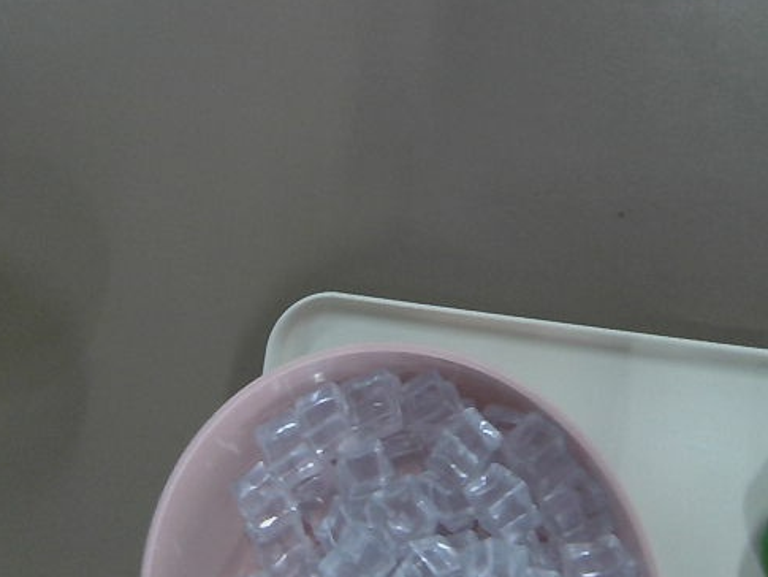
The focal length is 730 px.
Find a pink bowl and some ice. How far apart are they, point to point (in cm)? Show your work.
Pink bowl: at (195, 547), depth ≈ 30.9 cm
Ice: at (501, 503), depth ≈ 29.9 cm
Difference in the image plane ≈ 13.0 cm
Depth difference = 30.9 − 29.9 = 1.0 cm
Distance = √(difference in the image plane² + depth difference²) = √(13.0² + 1.0²) = 13.0 cm
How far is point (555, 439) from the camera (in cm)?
29.7
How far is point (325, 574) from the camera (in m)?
0.307
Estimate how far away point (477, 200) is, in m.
0.378
